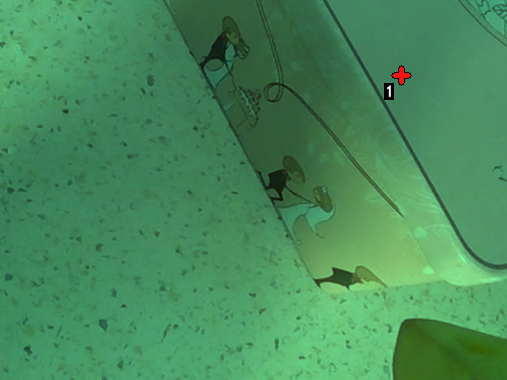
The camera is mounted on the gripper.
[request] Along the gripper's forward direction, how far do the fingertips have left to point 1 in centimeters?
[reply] 9.5
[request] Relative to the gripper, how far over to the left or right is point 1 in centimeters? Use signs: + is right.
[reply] 6.6
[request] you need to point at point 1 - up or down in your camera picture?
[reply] up
